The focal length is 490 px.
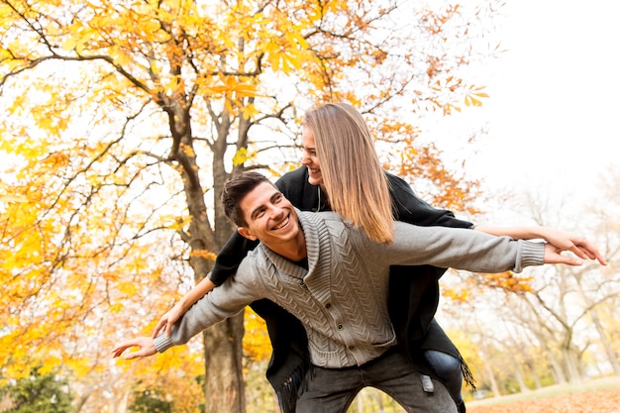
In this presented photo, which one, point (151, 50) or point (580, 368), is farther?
point (580, 368)

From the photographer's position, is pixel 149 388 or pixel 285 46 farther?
pixel 149 388

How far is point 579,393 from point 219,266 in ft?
48.5

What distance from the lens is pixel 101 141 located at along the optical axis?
7.57 metres

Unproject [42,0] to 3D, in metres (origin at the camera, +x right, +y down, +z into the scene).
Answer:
(-2.70, -2.08, 4.94)

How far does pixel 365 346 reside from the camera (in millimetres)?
2418

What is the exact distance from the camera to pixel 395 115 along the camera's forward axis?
7.29m

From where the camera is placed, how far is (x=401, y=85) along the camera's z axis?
668cm

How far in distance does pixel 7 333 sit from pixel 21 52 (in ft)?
13.3

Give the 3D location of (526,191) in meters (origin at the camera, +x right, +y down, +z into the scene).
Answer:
(11.06, -0.76, 24.98)

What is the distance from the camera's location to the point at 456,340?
32.9 m

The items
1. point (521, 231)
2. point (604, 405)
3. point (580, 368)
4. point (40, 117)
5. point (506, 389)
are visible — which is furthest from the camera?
point (506, 389)

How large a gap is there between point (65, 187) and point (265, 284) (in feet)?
16.3

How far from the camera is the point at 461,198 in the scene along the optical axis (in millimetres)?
6844

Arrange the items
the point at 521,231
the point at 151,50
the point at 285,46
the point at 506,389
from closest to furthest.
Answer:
the point at 521,231 < the point at 285,46 < the point at 151,50 < the point at 506,389

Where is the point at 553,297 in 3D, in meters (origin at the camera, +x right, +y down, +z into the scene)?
(13.14, 4.92, 26.42)

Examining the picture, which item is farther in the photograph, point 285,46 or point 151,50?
point 151,50

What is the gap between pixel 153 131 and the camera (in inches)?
470

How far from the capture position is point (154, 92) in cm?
543

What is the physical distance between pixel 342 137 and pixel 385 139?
4.62 meters

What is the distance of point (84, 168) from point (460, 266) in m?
5.89

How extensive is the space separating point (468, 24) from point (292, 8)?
6.87ft

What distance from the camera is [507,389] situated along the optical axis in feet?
129
